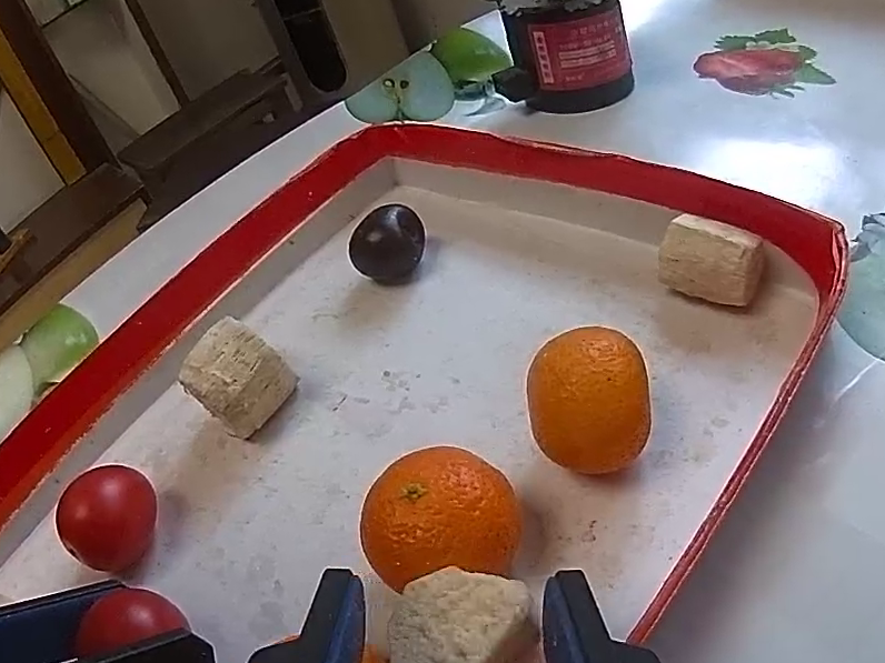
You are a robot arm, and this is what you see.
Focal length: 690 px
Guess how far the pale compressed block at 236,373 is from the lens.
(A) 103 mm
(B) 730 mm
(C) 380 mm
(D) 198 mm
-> (D)
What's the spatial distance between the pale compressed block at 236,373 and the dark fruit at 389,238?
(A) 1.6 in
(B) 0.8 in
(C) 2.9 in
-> (C)
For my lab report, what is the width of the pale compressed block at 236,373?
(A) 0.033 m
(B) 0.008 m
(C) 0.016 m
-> (A)
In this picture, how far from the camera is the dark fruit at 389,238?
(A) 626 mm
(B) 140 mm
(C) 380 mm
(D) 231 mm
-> (D)
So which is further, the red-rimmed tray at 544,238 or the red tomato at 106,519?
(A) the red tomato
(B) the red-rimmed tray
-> (B)
